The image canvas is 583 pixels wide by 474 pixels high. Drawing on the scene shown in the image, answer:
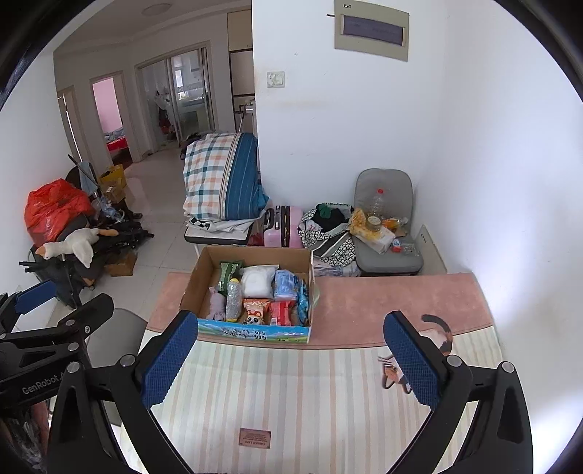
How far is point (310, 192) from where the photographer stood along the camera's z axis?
1.396 meters

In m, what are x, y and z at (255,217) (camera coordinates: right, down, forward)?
(-0.220, -0.184, 1.374)

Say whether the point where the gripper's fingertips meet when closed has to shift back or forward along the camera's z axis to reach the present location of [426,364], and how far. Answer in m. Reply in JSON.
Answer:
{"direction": "back", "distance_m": 0.064}

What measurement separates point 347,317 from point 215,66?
13.386 ft

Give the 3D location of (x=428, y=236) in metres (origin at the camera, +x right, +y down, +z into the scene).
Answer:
(0.808, -0.065, 1.140)

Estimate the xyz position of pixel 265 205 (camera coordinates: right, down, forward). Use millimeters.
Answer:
(-161, -258, 1372)

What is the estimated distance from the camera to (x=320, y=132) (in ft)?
3.705

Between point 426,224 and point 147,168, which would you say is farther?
point 147,168

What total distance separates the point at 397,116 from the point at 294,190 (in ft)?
2.601

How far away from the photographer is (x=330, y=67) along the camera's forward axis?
2.802 feet

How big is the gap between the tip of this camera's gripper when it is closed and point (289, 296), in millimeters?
530

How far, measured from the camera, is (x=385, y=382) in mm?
489

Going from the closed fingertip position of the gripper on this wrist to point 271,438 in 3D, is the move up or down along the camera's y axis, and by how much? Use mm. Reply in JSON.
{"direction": "down", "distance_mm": 423}

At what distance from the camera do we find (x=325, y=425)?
0.419 meters

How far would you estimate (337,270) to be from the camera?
4.145 feet

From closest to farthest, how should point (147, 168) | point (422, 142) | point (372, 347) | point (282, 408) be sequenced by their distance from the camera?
point (282, 408) < point (372, 347) < point (422, 142) < point (147, 168)

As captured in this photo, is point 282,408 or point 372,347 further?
point 372,347

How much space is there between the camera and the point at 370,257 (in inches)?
47.58

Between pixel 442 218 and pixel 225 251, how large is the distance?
1088 mm

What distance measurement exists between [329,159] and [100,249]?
6.357 ft

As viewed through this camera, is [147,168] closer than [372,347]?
No

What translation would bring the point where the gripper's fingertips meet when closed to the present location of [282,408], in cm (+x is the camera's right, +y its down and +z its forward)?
(-2.1, 36.3, 32.6)

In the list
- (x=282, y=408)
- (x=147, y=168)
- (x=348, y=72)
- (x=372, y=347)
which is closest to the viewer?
(x=282, y=408)

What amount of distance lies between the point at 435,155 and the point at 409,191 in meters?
0.316

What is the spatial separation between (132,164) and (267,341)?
483.6 cm

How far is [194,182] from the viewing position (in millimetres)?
1298

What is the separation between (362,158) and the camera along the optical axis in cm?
121.4
